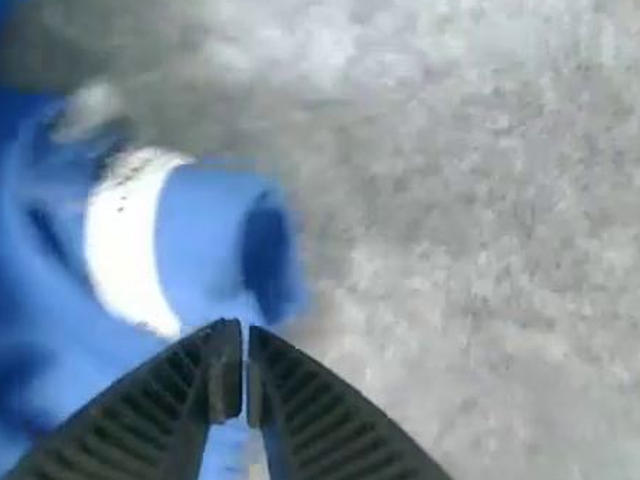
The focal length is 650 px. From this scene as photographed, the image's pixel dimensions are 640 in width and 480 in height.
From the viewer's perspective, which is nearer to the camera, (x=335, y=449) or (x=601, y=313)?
(x=335, y=449)

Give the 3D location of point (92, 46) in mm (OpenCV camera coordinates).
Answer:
(-46, -39, 128)

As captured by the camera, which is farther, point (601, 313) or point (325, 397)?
point (601, 313)

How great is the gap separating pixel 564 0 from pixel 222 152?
0.244ft

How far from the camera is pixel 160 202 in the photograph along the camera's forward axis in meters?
0.138

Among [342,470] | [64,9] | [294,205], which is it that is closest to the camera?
[342,470]

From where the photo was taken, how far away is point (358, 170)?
0.143 meters

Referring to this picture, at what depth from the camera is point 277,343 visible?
12.8 centimetres

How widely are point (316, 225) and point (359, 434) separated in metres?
0.058

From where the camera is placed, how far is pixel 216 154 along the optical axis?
0.458 feet

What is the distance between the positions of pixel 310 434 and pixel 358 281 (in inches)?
2.28

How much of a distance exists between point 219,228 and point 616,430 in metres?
0.120

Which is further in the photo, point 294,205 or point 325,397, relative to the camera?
point 294,205

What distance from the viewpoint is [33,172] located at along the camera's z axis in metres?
0.136

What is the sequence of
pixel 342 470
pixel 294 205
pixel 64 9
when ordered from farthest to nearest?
pixel 294 205 > pixel 64 9 > pixel 342 470

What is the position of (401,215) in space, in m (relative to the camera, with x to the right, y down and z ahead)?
(0.018, -0.006, 0.148)

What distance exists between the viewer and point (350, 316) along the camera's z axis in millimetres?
159

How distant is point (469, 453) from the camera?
18.0cm

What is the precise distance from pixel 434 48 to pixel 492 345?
75 millimetres

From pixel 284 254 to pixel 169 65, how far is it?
0.160 feet

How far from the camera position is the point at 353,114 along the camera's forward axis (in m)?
0.137

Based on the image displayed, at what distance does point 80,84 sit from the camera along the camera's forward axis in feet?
0.431

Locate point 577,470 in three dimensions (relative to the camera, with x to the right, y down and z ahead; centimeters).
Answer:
(7.1, 6.3, 18.4)
